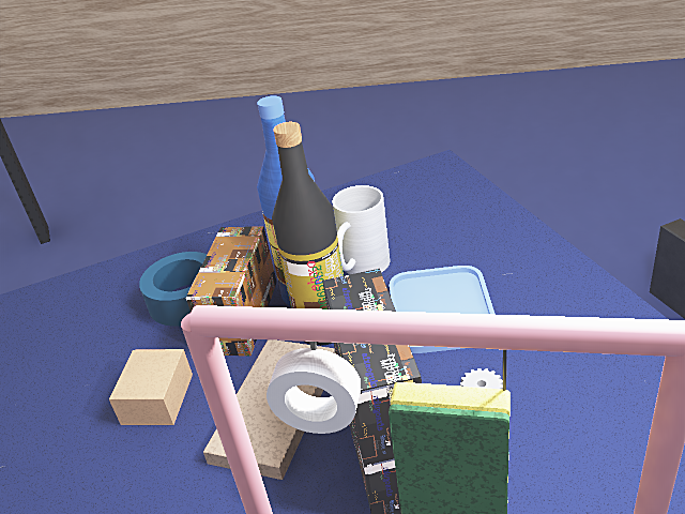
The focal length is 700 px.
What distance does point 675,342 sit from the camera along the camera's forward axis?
1.160 ft

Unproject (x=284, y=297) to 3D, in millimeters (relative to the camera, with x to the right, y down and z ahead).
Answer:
(-84, 58, 1013)

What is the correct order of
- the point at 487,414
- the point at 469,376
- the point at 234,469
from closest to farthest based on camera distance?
the point at 487,414 < the point at 234,469 < the point at 469,376

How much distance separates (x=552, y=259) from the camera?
1024mm

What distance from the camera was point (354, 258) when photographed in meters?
1.029

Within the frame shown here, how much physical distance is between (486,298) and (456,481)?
0.547 meters

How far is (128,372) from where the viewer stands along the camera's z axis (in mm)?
873

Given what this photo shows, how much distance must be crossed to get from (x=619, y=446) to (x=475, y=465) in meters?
0.408

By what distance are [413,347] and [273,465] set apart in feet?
0.791

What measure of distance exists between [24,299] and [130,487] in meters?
0.455

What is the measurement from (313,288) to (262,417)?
16.9 cm

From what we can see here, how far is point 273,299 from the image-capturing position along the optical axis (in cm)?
103.1

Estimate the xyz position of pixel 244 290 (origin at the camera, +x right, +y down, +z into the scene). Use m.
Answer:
(-0.127, 0.044, 0.915)

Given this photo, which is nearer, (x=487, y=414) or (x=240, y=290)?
(x=487, y=414)

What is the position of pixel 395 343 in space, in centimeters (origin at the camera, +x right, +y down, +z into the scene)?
(2.9, 4.8, 38.9)

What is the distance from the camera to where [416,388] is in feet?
1.367

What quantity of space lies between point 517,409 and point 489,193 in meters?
0.474

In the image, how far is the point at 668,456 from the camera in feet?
1.319

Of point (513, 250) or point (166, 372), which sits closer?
point (166, 372)

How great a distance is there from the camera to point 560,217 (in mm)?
2646

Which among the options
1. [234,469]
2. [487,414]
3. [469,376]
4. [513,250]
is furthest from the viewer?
[513,250]

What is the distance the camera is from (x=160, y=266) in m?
1.051
